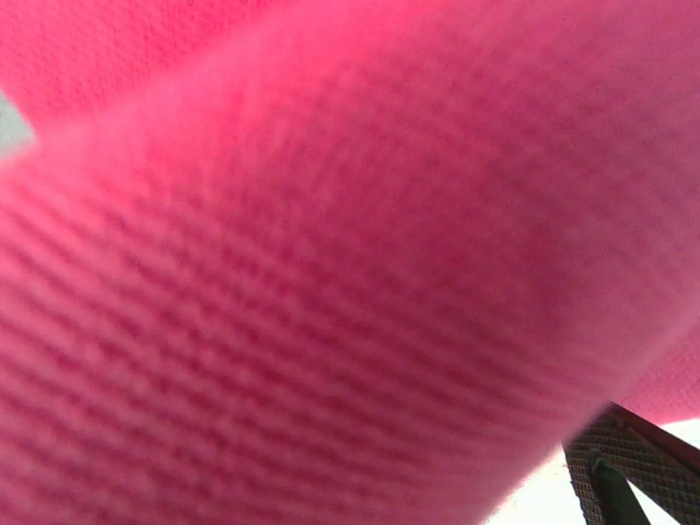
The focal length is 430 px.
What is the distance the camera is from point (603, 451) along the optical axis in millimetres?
79

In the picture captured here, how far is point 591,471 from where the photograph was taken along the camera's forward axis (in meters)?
0.08

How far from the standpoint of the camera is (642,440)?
0.227 feet

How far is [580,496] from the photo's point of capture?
8.7cm
